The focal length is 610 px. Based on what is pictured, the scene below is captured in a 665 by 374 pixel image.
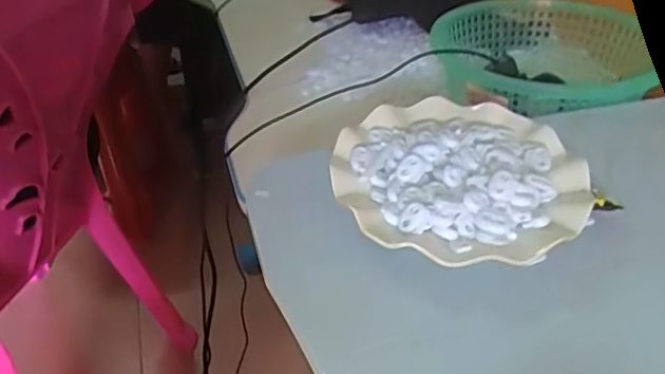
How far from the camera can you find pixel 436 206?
401 millimetres

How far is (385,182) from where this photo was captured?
0.43 m

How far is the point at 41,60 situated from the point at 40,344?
4.145ft

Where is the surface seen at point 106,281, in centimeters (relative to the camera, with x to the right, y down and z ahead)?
(-54.6, 22.8, 145.8)

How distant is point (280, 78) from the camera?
0.74 meters

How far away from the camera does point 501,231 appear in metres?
0.39

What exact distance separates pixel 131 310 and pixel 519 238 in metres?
1.21

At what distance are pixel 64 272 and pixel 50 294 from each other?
86 mm

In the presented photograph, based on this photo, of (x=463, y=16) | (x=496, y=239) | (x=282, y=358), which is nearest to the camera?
(x=496, y=239)

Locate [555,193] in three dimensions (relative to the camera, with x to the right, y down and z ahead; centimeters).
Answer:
(15.6, 0.5, 42.3)

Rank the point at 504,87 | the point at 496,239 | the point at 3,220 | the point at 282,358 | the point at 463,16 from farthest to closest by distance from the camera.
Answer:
the point at 282,358, the point at 3,220, the point at 463,16, the point at 504,87, the point at 496,239

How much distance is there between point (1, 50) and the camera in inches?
23.50

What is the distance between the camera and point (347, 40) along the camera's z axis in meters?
0.79

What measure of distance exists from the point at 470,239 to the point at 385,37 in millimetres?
460

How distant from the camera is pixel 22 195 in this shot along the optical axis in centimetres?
72.0

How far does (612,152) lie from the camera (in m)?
0.48

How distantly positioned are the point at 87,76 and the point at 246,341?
64.1 centimetres

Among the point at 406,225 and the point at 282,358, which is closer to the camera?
the point at 406,225

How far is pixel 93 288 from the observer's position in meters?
1.50

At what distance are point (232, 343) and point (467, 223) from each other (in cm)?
84.2

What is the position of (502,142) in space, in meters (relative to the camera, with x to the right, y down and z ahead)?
(0.130, -0.034, 0.461)

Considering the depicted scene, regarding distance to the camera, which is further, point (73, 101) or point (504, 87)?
point (73, 101)

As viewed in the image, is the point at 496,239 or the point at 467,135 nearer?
the point at 496,239
